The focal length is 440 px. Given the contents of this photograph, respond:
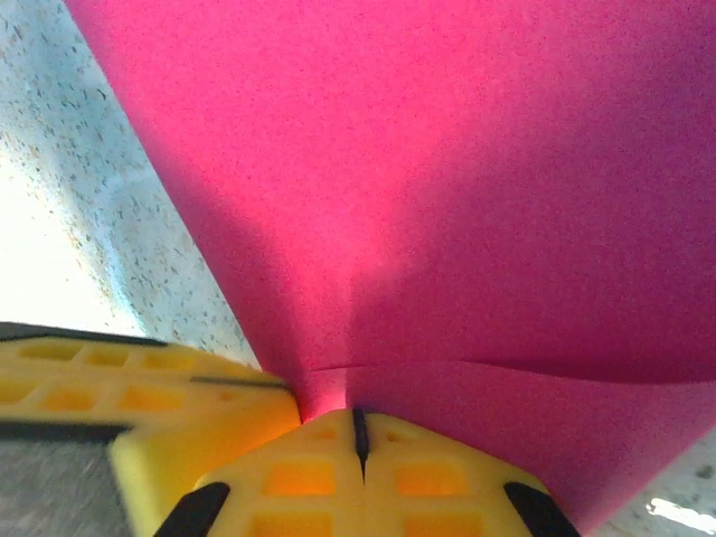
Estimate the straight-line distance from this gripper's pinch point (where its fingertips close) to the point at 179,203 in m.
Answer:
0.067

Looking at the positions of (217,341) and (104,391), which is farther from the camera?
(217,341)

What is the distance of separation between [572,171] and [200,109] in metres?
0.067

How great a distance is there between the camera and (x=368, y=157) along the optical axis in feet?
0.217

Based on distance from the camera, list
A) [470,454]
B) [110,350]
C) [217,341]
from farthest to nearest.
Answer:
[217,341] → [110,350] → [470,454]

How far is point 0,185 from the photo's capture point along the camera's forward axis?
17.3 cm

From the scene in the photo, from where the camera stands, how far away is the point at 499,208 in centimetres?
5.7

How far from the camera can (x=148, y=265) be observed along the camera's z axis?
124 mm

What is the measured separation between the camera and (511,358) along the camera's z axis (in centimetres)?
6.5

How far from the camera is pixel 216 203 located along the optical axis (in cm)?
9.2

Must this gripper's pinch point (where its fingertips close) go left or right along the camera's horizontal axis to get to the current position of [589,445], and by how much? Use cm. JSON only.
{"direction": "right", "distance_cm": 3.0}

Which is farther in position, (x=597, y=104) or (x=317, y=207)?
(x=317, y=207)

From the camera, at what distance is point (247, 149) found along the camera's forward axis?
0.080m

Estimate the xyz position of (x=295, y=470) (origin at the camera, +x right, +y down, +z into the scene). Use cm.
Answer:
(-1.0, 3.2, 7.1)

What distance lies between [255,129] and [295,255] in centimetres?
2.4

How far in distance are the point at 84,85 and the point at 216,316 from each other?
0.215ft

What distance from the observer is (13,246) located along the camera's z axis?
0.196 metres

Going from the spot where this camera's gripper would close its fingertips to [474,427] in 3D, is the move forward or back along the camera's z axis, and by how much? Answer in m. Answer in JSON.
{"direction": "back", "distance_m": 0.022}

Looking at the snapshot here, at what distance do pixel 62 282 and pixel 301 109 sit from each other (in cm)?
15.6

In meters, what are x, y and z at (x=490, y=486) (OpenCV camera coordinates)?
(0.019, 0.030, 0.062)

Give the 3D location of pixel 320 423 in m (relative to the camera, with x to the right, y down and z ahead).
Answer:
(-0.007, 0.029, 0.083)

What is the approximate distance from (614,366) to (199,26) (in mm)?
84

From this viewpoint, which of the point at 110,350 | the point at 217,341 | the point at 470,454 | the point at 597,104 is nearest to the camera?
the point at 597,104

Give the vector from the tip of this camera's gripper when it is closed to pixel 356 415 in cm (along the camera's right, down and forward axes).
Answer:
(-0.2, -0.6, -0.6)

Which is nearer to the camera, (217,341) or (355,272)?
(355,272)

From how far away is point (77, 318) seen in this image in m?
0.181

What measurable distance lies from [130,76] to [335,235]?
5.9 centimetres
